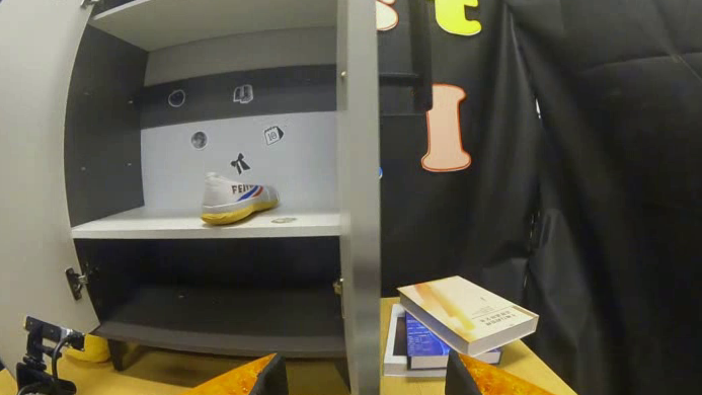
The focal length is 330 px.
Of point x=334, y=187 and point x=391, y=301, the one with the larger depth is point x=391, y=301.
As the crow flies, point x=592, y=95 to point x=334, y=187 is 69.8cm.
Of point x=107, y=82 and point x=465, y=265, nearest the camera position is point x=107, y=82.
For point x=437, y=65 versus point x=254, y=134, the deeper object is point x=437, y=65.
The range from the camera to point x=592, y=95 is 64.9cm.
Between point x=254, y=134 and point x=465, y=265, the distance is 80.1cm.
